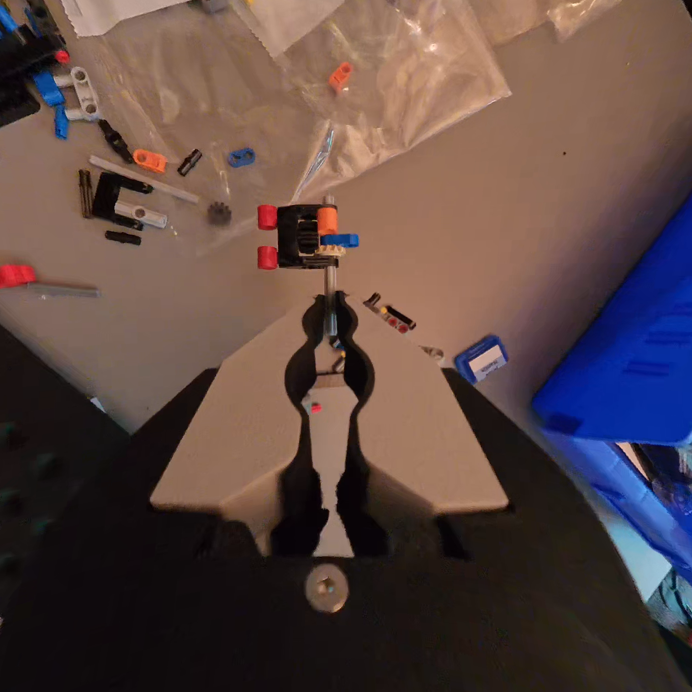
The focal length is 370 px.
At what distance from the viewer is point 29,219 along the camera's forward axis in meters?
0.177

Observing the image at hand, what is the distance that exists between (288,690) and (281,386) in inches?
2.17

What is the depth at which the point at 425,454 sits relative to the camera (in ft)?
0.243

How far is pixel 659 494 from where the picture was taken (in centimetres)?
30.3

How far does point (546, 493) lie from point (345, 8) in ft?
0.877

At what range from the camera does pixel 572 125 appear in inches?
10.52

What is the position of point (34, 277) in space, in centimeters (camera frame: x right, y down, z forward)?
(-15.6, -3.4, 17.6)

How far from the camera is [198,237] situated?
20.1 centimetres

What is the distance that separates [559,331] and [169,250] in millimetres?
269

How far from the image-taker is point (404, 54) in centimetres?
22.6

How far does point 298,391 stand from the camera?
0.320ft

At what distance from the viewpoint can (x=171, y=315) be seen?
0.200m

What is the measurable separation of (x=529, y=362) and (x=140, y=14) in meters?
0.315

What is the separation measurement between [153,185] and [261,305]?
85mm

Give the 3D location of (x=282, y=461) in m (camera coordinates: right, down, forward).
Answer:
(-0.013, 0.022, 0.071)

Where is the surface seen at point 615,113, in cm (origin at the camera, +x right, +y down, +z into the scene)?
(19.9, -17.4, 27.8)

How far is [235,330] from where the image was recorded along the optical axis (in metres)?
0.211

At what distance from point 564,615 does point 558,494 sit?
22 millimetres
